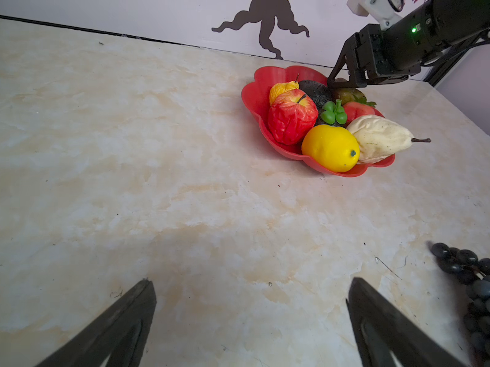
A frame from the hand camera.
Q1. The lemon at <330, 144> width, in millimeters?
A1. Around 71 millimeters.

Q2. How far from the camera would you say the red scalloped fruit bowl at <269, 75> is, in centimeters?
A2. Around 37.3 centimeters.

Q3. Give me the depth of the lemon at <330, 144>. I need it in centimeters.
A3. Around 26.0 centimeters.

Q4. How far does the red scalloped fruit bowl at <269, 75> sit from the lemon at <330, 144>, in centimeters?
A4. Around 18.7 centimeters.

